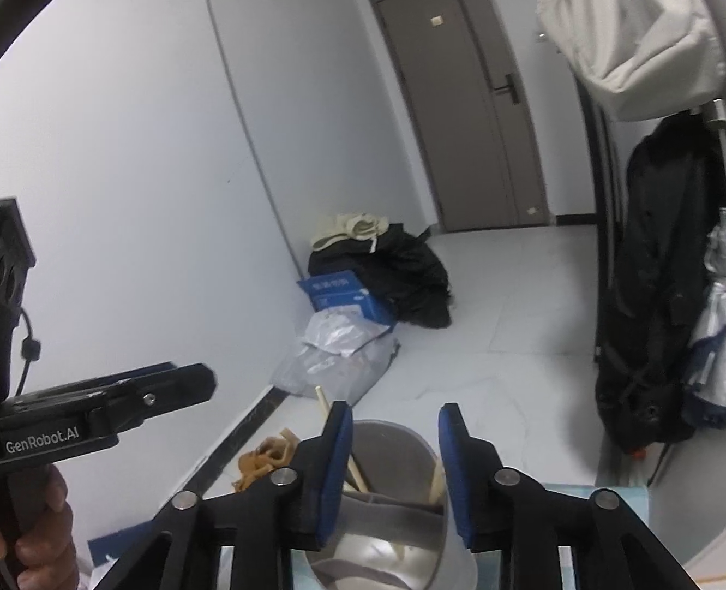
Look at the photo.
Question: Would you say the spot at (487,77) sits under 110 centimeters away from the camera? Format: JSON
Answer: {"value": false}

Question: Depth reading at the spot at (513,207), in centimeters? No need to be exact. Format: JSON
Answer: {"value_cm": 217}

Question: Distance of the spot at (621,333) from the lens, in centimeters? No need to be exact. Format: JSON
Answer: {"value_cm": 30}

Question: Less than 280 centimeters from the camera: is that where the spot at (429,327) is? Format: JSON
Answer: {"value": true}

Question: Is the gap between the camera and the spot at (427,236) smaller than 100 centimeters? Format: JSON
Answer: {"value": false}

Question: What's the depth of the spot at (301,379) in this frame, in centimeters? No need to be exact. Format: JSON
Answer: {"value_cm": 118}

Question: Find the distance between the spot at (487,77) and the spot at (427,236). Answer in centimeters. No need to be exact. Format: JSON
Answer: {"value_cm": 128}

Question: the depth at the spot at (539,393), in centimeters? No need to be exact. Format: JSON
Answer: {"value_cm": 87}

